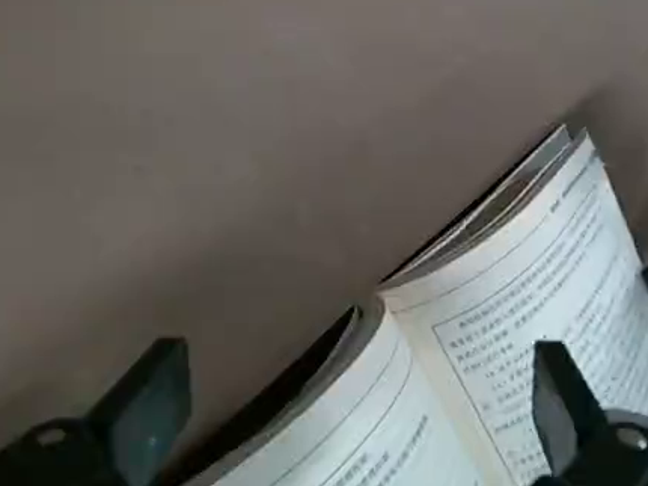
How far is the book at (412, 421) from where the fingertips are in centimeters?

8.1

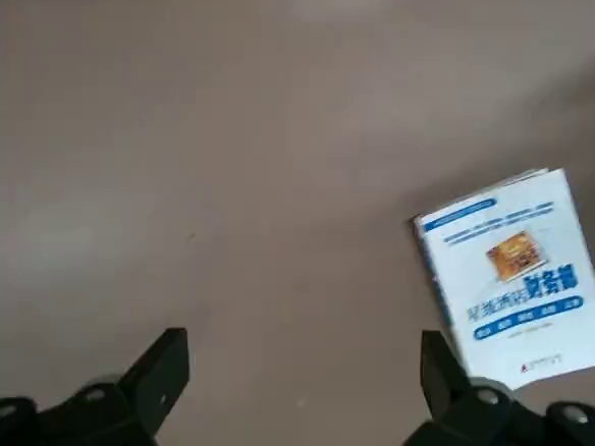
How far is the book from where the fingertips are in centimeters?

35.4

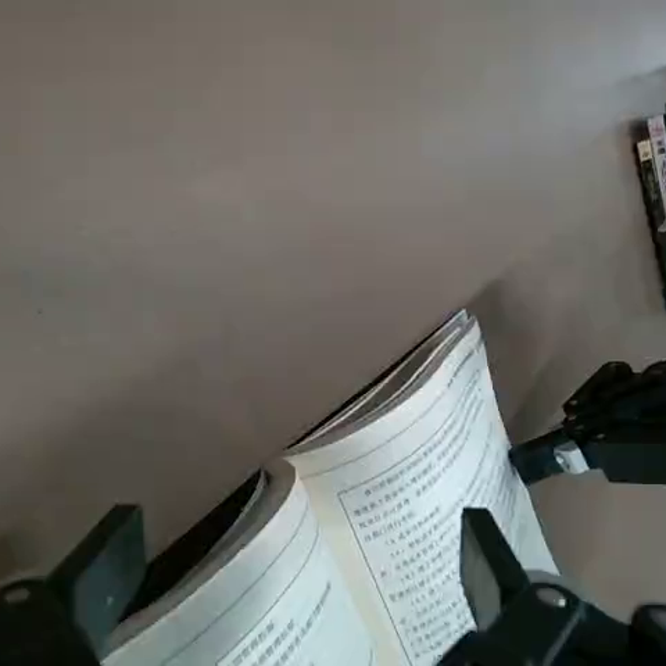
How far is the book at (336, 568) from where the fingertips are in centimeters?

7.9

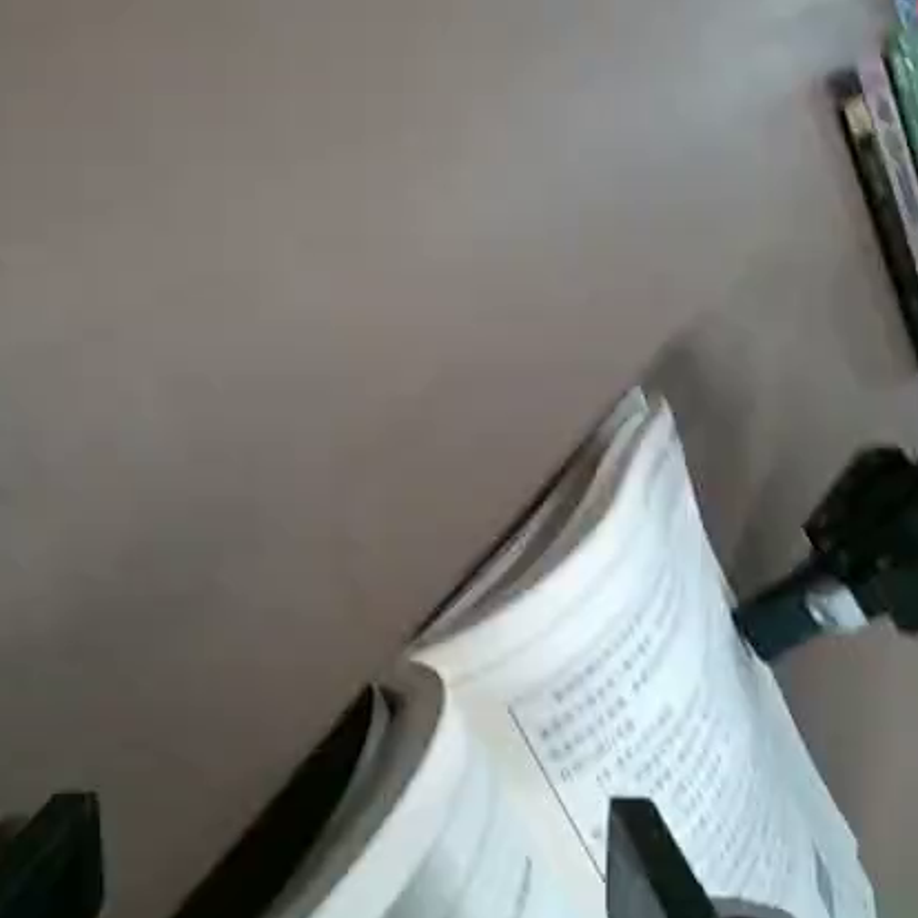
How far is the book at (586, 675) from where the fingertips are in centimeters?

8.7

